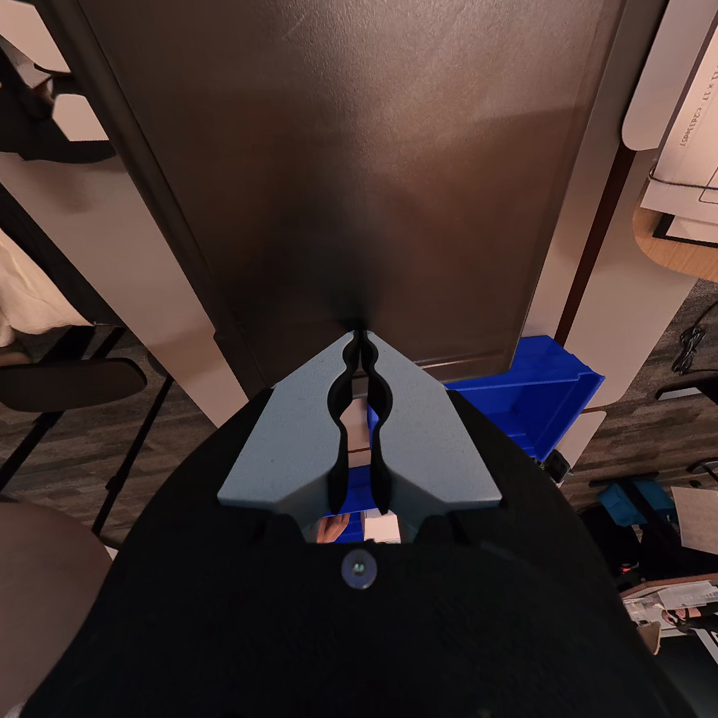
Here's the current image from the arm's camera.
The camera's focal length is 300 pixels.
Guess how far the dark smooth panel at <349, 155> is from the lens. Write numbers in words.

Ten centimetres

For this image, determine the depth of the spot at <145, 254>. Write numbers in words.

Thirty-three centimetres

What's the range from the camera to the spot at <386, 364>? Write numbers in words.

Eleven centimetres

